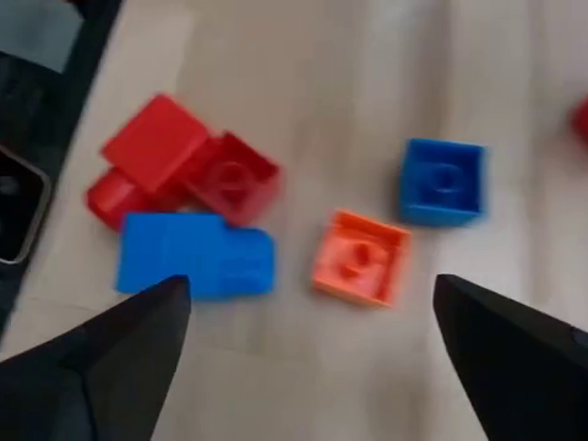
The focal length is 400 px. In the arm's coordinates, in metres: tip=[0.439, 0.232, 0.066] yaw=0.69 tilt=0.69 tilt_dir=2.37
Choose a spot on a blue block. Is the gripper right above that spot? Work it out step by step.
Blue block: at (195, 259)
Where the gripper would land: (313, 313)
Error right in the picture ≈ -0.043 m
Error up in the picture ≈ 0.016 m
Picture right, in the arm's axes = (cos(yaw), sin(yaw)) = (cos(0.69), sin(0.69)) = (0.771, 0.637)
Picture up, in the arm's axes = (-sin(yaw), cos(yaw)) = (-0.637, 0.771)
Move = error right * picture right + error up * picture up = -0.043 * (0.771, 0.637) + 0.016 * (-0.637, 0.771) = (-0.043, -0.015) m
Goal = tip + move = (0.439, 0.232) + (-0.043, -0.015) = (0.396, 0.217) m
Length of the move = sqrt((-0.043)^2 + (-0.015)^2) = 0.046 m
Lined up (within 0.02 m)? 0.046 >= 0.02, so no
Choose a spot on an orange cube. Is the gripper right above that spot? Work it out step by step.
Orange cube: at (360, 259)
Where the gripper would land: (313, 313)
Error right in the picture ≈ 0.019 m
Error up in the picture ≈ 0.020 m
Picture right, in the arm's axes = (cos(yaw), sin(yaw)) = (cos(0.69), sin(0.69)) = (0.771, 0.637)
Picture up, in the arm's axes = (-sin(yaw), cos(yaw)) = (-0.637, 0.771)
Move = error right * picture right + error up * picture up = 0.019 * (0.771, 0.637) + 0.020 * (-0.637, 0.771) = (0.002, 0.028) m
Goal = tip + move = (0.439, 0.232) + (0.002, 0.028) = (0.441, 0.260) m
Length of the move = sqrt(0.002^2 + 0.028^2) = 0.028 m
Lined up (within 0.02 m)? 0.028 >= 0.02, so no
